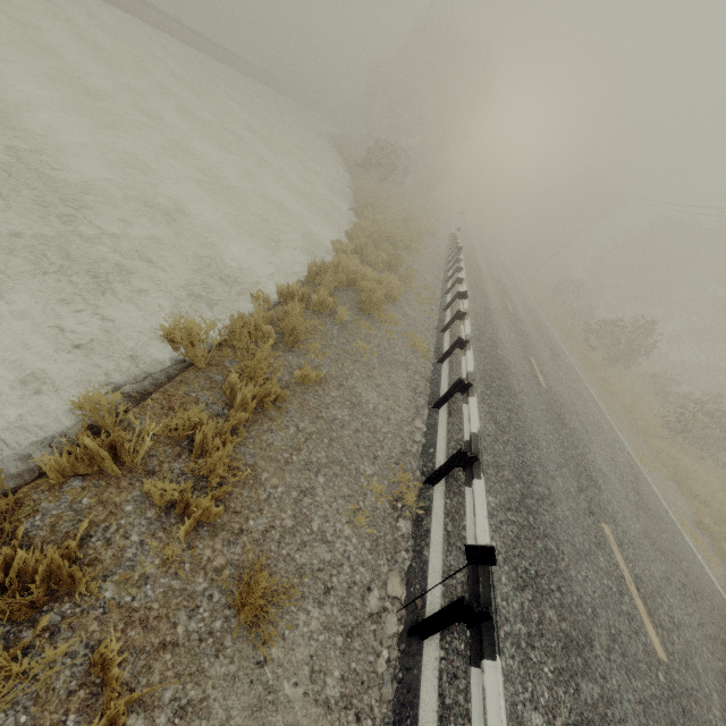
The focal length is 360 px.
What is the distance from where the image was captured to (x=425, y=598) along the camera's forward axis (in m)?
3.81

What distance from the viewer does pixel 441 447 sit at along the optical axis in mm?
6023

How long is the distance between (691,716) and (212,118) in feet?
78.0

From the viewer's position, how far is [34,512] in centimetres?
282

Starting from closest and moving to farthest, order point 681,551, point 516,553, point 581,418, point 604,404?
point 516,553
point 681,551
point 581,418
point 604,404

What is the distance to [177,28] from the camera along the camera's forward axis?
1240 inches

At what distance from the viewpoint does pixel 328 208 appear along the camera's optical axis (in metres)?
16.1

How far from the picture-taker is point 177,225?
824cm

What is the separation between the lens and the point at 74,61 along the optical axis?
42.8 feet

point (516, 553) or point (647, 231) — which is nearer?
point (516, 553)

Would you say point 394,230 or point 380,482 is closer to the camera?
point 380,482

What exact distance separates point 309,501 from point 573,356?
773 inches

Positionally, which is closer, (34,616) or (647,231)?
(34,616)

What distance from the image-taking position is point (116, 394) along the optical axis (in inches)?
141

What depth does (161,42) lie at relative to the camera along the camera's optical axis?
26.5 meters

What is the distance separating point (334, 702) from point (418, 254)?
16303 mm

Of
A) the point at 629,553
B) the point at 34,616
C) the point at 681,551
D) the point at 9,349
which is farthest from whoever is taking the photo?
the point at 681,551

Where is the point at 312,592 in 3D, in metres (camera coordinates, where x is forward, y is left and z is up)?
(3.38, 0.47, -2.14)

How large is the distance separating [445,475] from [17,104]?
1250cm

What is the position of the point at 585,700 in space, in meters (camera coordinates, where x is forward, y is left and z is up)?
(3.80, -2.33, -3.53)

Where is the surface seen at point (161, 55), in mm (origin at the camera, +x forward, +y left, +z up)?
(22844, 12671, 19381)
